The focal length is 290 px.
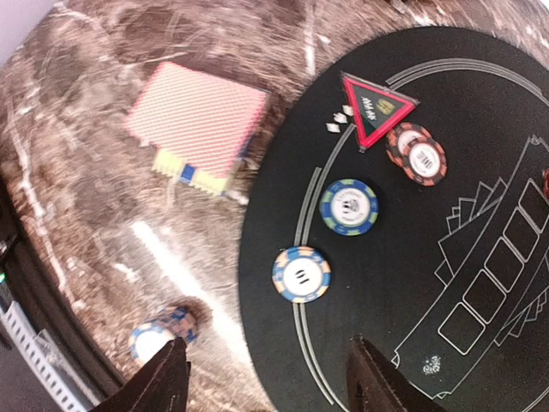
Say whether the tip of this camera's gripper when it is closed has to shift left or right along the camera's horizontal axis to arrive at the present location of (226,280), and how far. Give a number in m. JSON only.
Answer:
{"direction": "left", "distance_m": 0.033}

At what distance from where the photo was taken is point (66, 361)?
235mm

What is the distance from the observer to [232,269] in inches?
9.02

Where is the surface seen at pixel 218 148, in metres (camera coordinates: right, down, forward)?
(-0.034, -0.040, 0.200)

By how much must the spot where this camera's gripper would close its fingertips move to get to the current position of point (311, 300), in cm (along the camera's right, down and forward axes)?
(3.5, 2.2, 12.6)

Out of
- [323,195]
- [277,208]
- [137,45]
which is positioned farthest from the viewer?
[137,45]

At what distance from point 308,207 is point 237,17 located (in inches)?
7.71

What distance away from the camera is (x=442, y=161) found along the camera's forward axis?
0.204 metres

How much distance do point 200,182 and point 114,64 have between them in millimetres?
174

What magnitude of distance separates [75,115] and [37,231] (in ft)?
0.430

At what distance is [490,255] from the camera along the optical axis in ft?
0.679

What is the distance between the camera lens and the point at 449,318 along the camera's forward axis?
0.207 m

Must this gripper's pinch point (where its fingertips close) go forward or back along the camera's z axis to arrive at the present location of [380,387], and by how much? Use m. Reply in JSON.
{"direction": "back", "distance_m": 0.029}

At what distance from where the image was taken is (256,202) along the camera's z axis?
0.751 feet

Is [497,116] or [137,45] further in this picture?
[137,45]

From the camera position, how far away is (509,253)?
0.672 ft

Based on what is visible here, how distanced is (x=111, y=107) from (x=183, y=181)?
0.374ft

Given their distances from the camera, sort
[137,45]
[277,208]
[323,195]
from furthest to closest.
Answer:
[137,45] > [277,208] > [323,195]

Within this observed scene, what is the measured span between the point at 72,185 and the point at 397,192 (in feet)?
0.984

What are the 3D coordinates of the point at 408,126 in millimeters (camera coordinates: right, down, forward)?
(114, -64, 212)

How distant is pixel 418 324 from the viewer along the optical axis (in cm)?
21.0

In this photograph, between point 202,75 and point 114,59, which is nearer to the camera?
point 202,75

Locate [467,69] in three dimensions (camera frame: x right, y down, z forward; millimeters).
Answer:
(196, -134, 220)

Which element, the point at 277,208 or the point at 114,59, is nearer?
the point at 277,208

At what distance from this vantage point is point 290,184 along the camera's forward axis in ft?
0.746

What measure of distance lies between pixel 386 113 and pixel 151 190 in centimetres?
20.8

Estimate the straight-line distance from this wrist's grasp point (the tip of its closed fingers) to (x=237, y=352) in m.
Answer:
0.150
